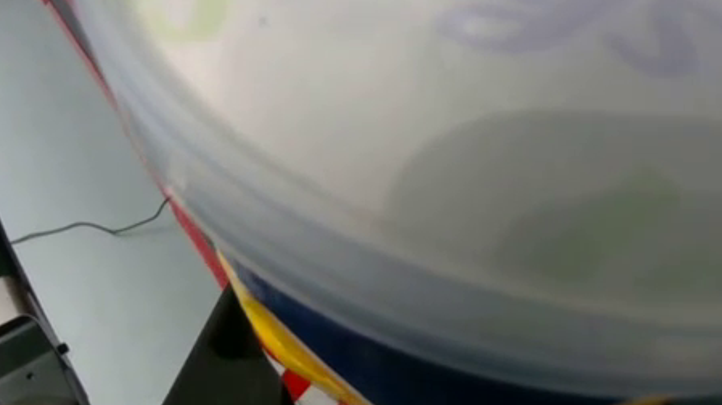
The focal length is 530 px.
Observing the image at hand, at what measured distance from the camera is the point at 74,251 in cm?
138.2

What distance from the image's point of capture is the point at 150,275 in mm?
1307

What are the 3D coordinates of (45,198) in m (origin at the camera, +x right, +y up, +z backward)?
(-0.890, 0.011, -1.461)

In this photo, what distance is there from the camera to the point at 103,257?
1356mm

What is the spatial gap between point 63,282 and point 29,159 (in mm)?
449

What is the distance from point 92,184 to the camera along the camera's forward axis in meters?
1.467

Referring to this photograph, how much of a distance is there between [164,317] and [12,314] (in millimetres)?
836

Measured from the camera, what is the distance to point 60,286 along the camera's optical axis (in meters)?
1.331

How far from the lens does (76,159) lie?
152.1 cm

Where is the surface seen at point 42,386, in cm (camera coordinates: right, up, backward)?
(-26.5, -15.3, -42.5)

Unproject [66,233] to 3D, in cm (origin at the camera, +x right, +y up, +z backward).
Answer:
(-80.5, -8.7, -141.5)

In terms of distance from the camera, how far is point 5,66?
1.777 m

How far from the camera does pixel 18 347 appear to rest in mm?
435

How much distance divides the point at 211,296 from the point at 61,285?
42.1 centimetres

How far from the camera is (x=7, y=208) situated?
4.782ft
